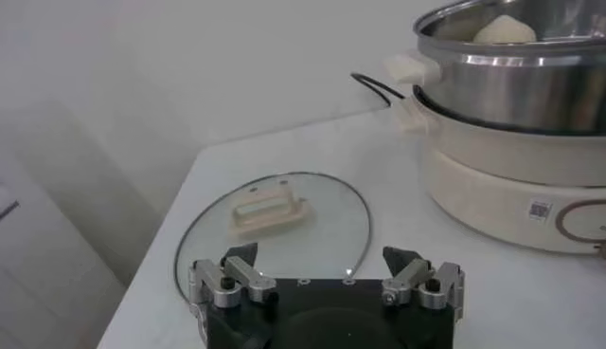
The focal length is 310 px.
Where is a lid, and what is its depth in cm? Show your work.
Location: (299, 212)
Edge pixels: (182, 239), (370, 219)
Size in the image = √((370 − 182)² + (239 − 219)²) = 189 px
Physical size ≈ 28.2 cm
Distance = focal length × physical size ÷ size in the image = 310 × 28.2 ÷ 189 = 46.3 cm
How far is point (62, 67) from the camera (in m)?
0.627
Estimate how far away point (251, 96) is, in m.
0.679
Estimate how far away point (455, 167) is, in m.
0.352
